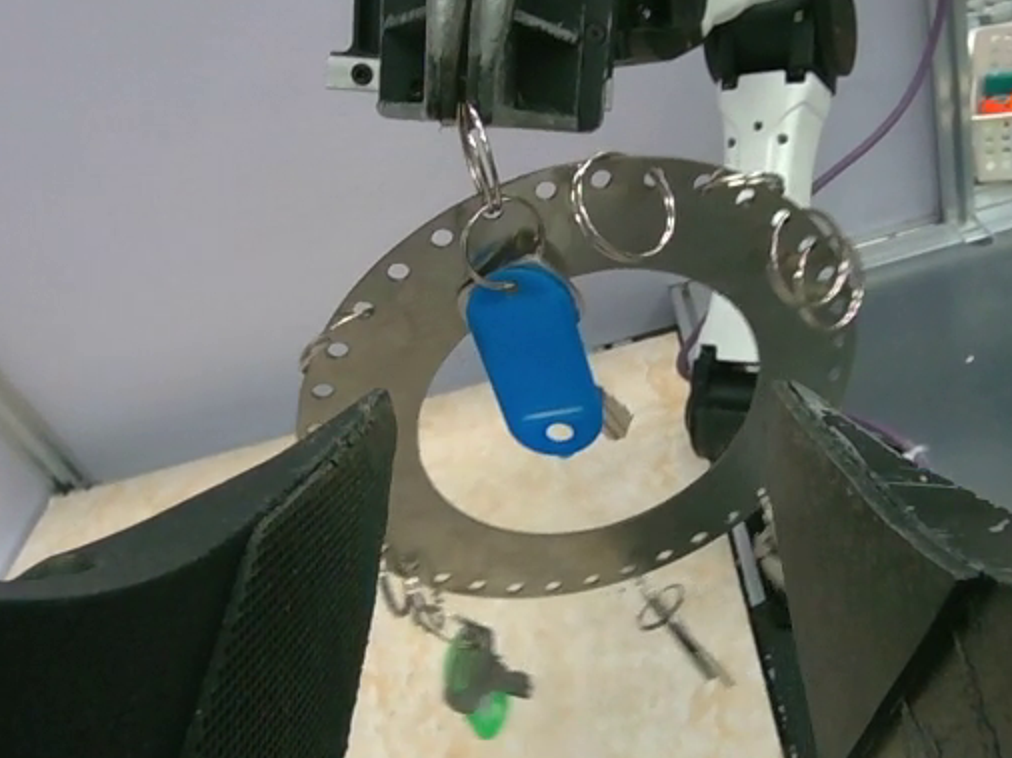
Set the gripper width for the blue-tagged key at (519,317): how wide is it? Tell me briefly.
2.1 centimeters, roughly.

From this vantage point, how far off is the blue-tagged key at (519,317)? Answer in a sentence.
I'd say 17.2 centimeters.

